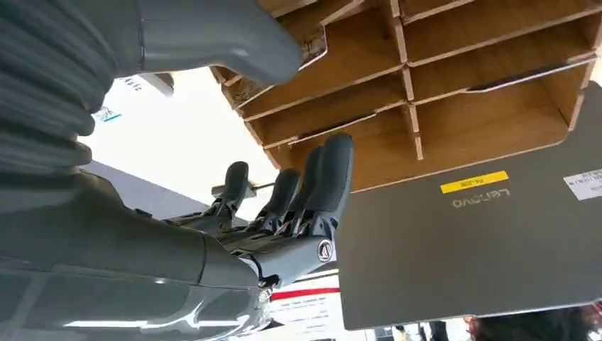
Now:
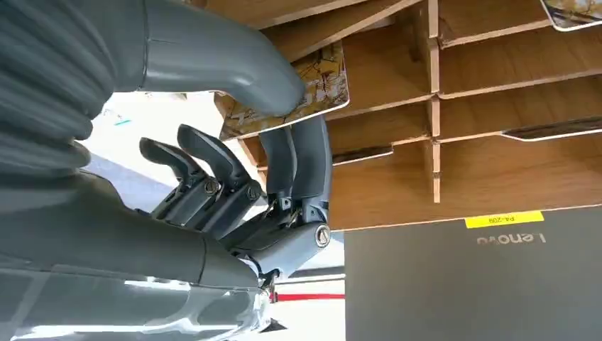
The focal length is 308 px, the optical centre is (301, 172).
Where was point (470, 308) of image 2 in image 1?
[451, 262]
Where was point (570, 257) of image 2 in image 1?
[532, 207]
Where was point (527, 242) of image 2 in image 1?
[496, 199]
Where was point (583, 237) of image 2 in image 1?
[541, 189]
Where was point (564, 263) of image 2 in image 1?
[528, 212]
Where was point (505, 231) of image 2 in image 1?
[476, 191]
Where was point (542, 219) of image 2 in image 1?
[506, 177]
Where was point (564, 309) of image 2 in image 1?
[529, 251]
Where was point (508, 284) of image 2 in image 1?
[482, 237]
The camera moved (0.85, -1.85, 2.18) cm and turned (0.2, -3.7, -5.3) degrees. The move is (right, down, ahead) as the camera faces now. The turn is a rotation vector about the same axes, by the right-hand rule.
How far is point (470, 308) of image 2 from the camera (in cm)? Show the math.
Same point in image 1: (451, 262)
Lens distortion: small
Corrected for the turn = (451, 262) rotated by (-0.2, 3.7, 5.3) degrees = (467, 281)
Shift in y = 281 − 308 = -27 px
Pixels from centre = 281 − 172 = 109 px
Depth = (focal length × move down − pixels from centre × move ahead) ÷ shift = (308 × (-1.85) − 109 × 2.18) ÷ (-27) = (-569.8 − 237.62) ÷ (-27) = -807.42 ÷ (-27) = 29.9 cm
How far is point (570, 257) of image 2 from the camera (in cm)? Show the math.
Same point in image 1: (532, 207)
Lens distortion: small
Corrected for the turn = (532, 207) rotated by (-0.2, 3.7, 5.3) degrees = (560, 233)
Shift in y = 233 − 257 = -24 px
Pixels from centre = 233 − 172 = 61 px
Depth = (focal length × move down − pixels from centre × move ahead) ÷ shift = (308 × (-1.85) − 61 × 2.18) ÷ (-24) = (-569.8 − 132.98) ÷ (-24) = -702.78 ÷ (-24) = 29.3 cm
